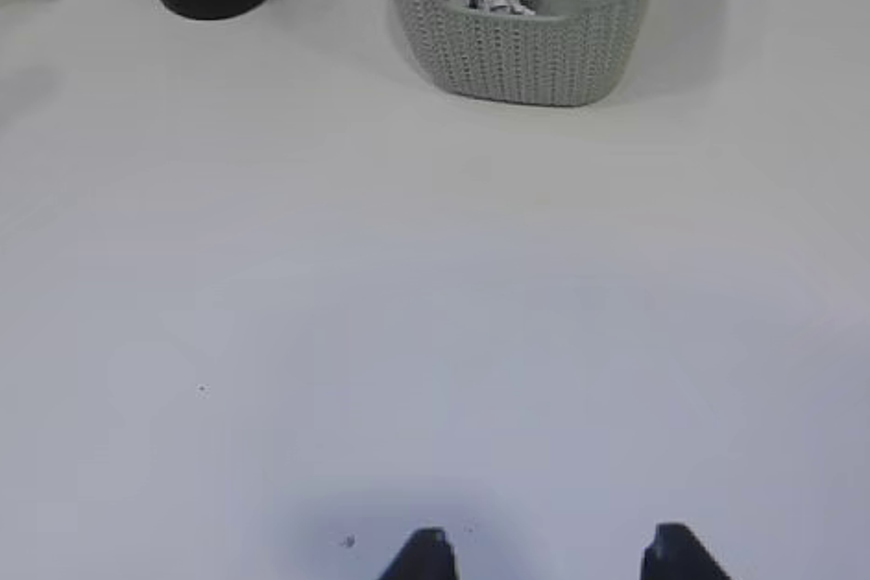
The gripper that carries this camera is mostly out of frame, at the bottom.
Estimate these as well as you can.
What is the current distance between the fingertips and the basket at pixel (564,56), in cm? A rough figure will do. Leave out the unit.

43

